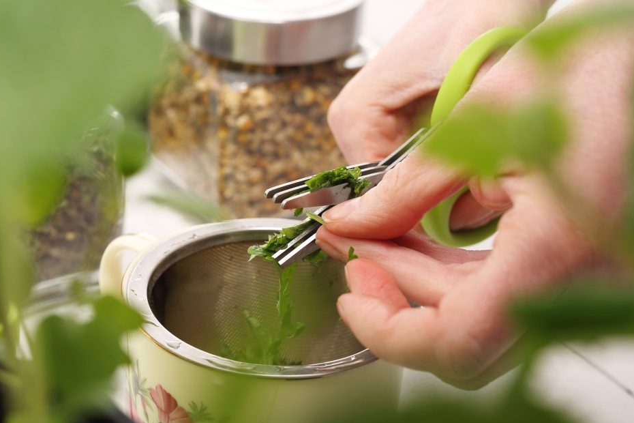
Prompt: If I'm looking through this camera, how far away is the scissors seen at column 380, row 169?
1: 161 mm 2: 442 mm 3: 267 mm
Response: 2

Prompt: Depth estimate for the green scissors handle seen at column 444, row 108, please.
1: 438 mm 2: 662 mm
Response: 1

